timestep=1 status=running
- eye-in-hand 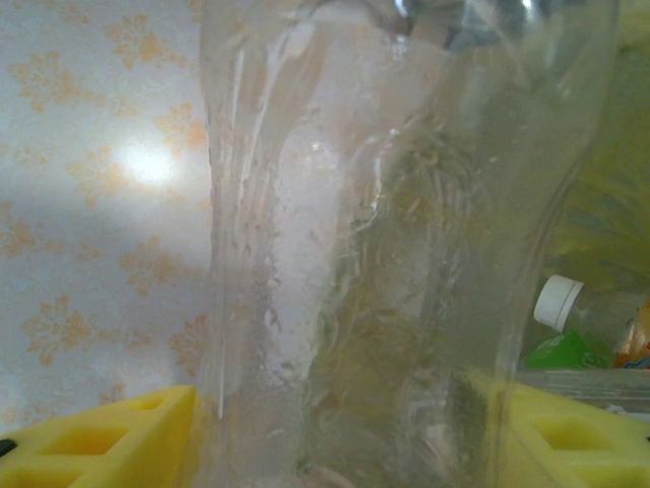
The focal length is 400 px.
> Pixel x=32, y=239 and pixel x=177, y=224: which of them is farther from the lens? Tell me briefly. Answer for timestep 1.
That's pixel x=177, y=224.
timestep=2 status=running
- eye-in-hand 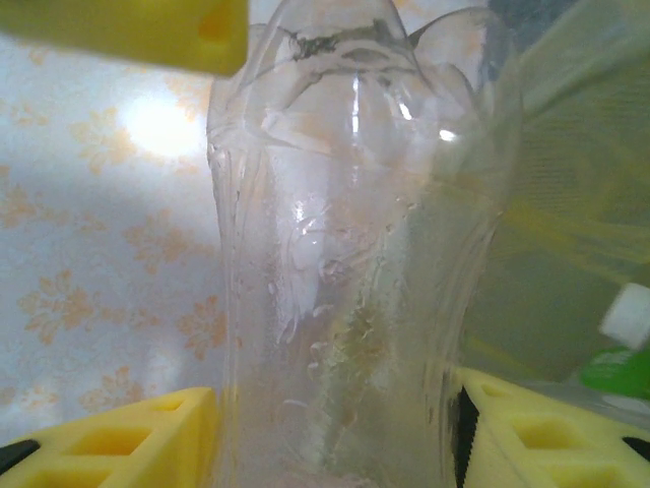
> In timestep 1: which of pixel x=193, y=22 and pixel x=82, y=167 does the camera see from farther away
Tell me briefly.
That would be pixel x=193, y=22.
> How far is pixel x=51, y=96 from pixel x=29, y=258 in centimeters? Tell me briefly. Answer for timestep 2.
It's about 13.1 cm.
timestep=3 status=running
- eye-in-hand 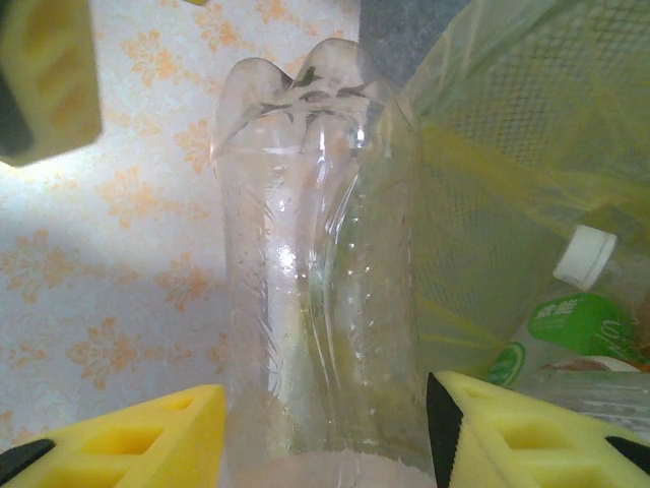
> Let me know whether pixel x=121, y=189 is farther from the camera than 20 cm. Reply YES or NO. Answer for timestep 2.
YES
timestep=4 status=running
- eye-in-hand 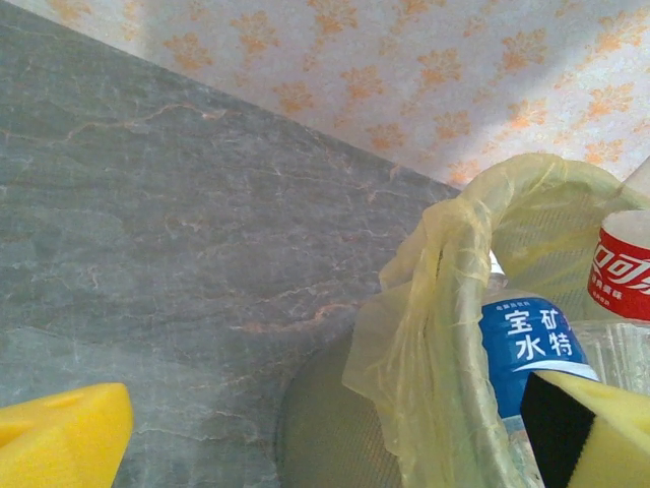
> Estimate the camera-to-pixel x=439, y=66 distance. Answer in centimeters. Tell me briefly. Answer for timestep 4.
Roughly 48.3 cm.
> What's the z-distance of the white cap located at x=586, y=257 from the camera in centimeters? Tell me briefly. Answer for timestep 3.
I'd estimate 19.5 cm.
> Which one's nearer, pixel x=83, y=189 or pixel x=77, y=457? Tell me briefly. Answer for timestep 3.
Pixel x=77, y=457, by the look of it.
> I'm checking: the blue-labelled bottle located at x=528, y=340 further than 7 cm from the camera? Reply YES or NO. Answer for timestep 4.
YES
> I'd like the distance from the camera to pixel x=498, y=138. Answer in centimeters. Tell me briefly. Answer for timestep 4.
56.5 cm, roughly.
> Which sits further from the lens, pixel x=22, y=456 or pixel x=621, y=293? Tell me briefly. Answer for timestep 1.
The farther one is pixel x=621, y=293.
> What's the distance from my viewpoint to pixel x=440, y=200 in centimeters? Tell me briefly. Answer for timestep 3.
About 17.9 cm.
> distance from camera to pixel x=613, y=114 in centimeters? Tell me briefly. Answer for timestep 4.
I'd estimate 51.5 cm.
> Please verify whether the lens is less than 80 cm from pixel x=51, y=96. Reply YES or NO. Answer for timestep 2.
YES
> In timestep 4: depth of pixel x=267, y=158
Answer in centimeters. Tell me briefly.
About 51.5 cm from the camera.
